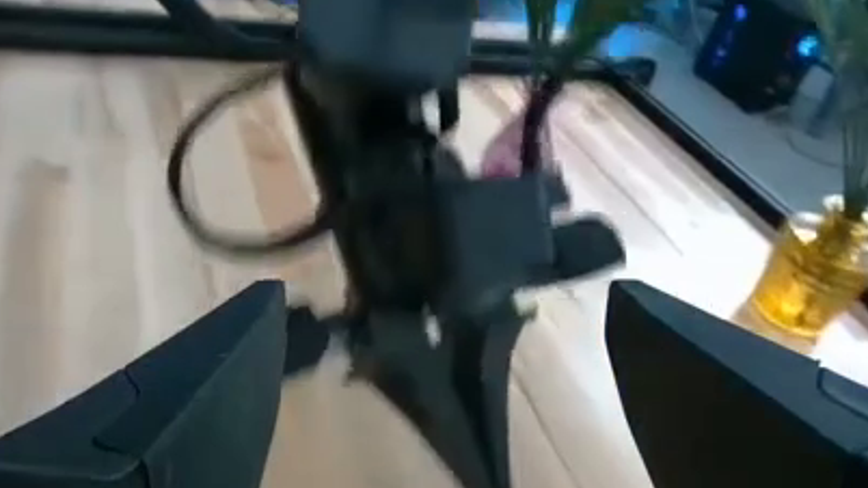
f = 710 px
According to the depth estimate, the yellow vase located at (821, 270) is 52.7 centimeters from the camera.
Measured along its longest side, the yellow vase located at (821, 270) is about 10.0 centimeters.
